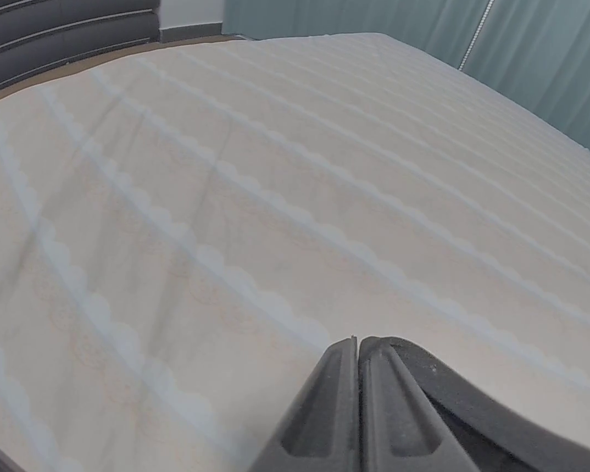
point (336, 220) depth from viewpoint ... 24.0 cm
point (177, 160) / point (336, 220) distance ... 15.7 cm
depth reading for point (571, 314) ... 20.0 cm
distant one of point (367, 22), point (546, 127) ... Point (367, 22)
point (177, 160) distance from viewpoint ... 25.8 cm
